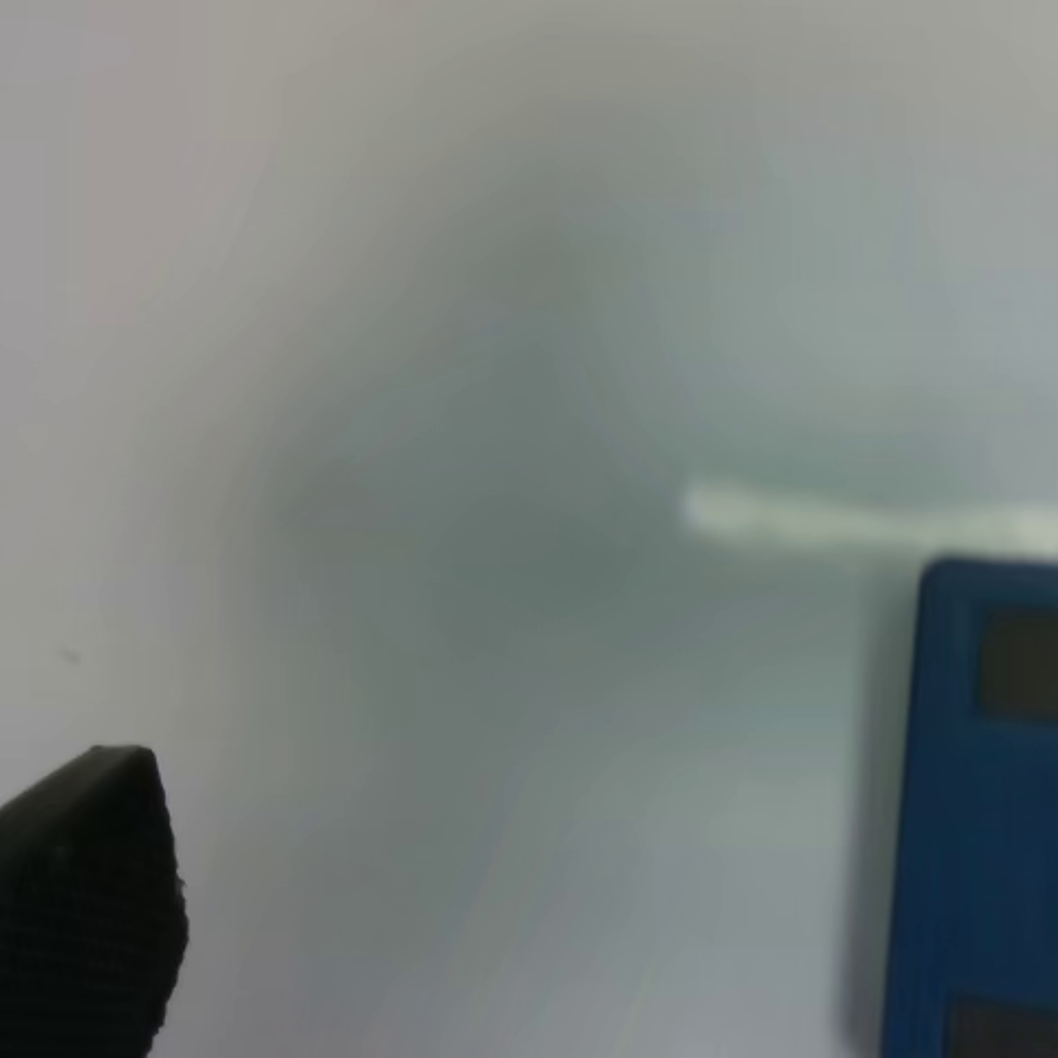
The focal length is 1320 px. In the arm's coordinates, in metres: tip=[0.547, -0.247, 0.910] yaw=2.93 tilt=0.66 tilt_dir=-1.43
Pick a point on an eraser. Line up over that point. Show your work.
Eraser: pixel (1050, 818)
Spot straight below the gripper: (908, 854)
Error right in the picture ≈ 0.026 m
Error up in the picture ≈ 0.007 m
Picture right, in the arm's axes = (cos(yaw), sin(yaw)) = (cos(2.93), sin(2.93)) = (-0.978, 0.210)
Picture up, in the arm's axes = (-sin(yaw), cos(yaw)) = (-0.210, -0.978)
Move = error right × picture right + error up × picture up = 0.026 × (-0.978, 0.210) + 0.007 × (-0.210, -0.978) = (-0.027, -0.001) m
Goal = tip + move = (0.547, -0.247) + (-0.027, -0.001) = (0.520, -0.248) m
Length of the move = √((-0.027)² + (-0.001)²) = 0.027 m
Lined up before the move (within 0.02 m)? 0.027 ≥ 0.02, so no
